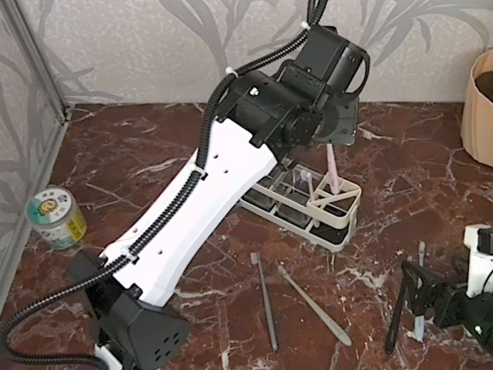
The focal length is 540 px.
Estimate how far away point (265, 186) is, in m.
0.972
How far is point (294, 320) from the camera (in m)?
0.910
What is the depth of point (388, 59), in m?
1.185
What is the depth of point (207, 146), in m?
0.508
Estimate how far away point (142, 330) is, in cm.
47.1
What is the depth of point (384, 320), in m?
0.911
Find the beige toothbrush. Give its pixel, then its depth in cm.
(337, 329), 89.1 cm
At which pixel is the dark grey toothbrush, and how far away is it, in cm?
(254, 259), 98.0 cm
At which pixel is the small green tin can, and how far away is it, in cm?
(53, 213), 95.4 cm
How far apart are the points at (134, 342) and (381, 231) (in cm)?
63.4
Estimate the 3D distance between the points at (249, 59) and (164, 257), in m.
0.763
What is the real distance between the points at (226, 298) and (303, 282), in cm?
13.9
